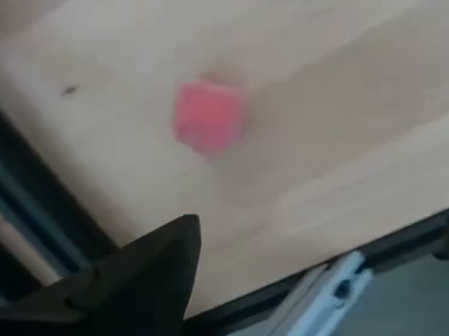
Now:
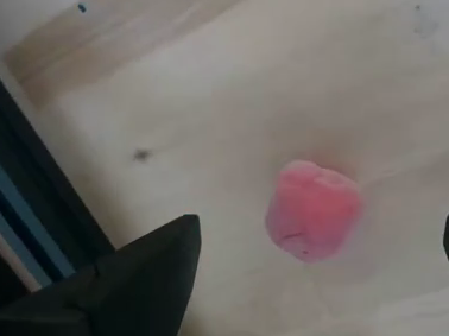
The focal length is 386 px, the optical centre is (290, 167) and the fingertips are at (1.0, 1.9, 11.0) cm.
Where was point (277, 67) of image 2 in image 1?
[166, 8]
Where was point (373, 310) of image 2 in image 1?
[271, 200]
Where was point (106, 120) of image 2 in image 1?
[35, 63]
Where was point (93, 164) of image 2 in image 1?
[29, 102]
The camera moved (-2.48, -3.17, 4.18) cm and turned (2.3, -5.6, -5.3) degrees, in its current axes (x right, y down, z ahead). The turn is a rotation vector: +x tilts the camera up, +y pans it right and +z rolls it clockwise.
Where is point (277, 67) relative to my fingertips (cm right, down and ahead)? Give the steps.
Same point in image 1: (166, 8)
Lens distortion: small
With the camera's turn undone = (166, 8) rotated by (-2.3, 5.6, 5.3) degrees = (222, 21)
Shift in x = 222 - 277 = -55 px
Pixels from centre = 222 - 290 = -68 px
Depth = (focal length × move right - pixels from centre × move ahead) / shift = (386 × (-2.48) - (-68) × 4.18) / (-55) = (-957.28 - (-284.24)) / (-55) = -673.04 / (-55) = 12.2 cm
Right of the camera = (x - centre x) × depth / focal length = (277 - 290) × 12.2 / 386 = -0.4 cm
Down from the camera = (y - centre y) × depth / focal length = (67 - 167) × 12.2 / 386 = -3.2 cm
From the fingertips = (right, down, depth) - fingertips = (-0.4, -3.2, 12.2) - (1.0, 1.9, 11.0) = (-1.4, -5.1, 1.2) cm
Between the fingers? no
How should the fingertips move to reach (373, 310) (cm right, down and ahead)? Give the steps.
Same point in image 1: (271, 200)
Lens distortion: small
With the camera's turn undone = (271, 200) rotated by (-2.3, 5.6, 5.3) degrees = (305, 215)
Shift in y = 215 - 310 = -95 px
Pixels from centre = 215 - 167 = 48 px
Depth = (focal length × move down - pixels from centre × move ahead) / shift = (386 × (-3.17) - 48 × 4.18) / (-95) = (-1223.62 - 200.64) / (-95) = -1424.26 / (-95) = 15.0 cm
Right of the camera = (x - centre x) × depth / focal length = (373 - 290) × 15.0 / 386 = 3.2 cm
Down from the camera = (y - centre y) × depth / focal length = (310 - 167) × 15.0 / 386 = 5.6 cm
From the fingertips = (right, down, depth) - fingertips = (3.2, 5.6, 15.0) - (1.0, 1.9, 11.0) = (2.2, 3.7, 4.0) cm
Between the fingers? no
